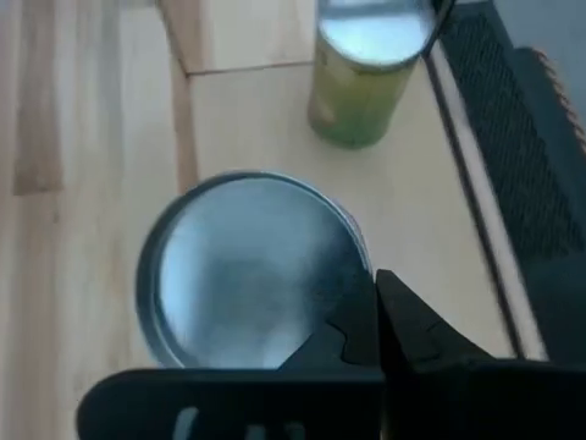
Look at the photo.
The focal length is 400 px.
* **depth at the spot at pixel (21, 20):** 39.4 cm.
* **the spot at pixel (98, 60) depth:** 38.2 cm.
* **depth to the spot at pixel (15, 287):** 31.7 cm.
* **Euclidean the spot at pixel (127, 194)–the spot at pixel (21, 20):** 21.1 cm.
